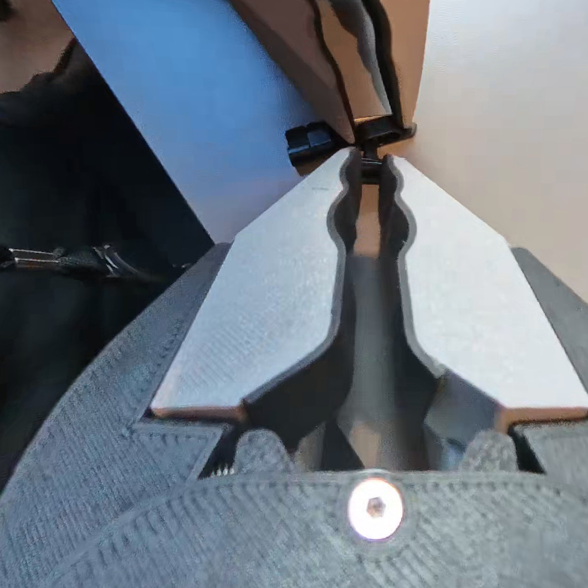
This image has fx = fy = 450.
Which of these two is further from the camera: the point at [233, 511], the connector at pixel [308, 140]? The connector at pixel [308, 140]
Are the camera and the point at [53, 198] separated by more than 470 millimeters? No
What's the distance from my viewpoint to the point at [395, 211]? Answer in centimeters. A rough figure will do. 10 centimeters
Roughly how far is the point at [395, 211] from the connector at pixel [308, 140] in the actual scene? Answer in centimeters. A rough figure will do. 6 centimeters
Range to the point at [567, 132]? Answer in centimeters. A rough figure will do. 13 centimeters
